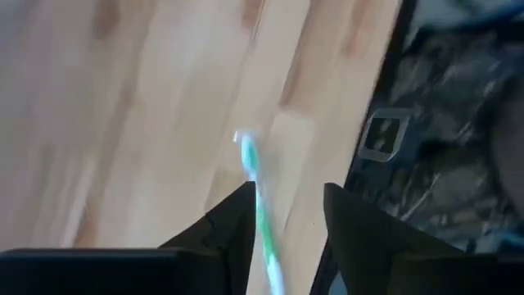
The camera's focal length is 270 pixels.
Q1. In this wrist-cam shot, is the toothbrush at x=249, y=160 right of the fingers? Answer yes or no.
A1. No.

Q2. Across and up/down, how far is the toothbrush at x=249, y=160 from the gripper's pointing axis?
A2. Move the gripper 1.0 in left and 1.6 in down.

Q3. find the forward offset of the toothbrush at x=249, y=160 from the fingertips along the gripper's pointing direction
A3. 5.5 in along the approach axis.

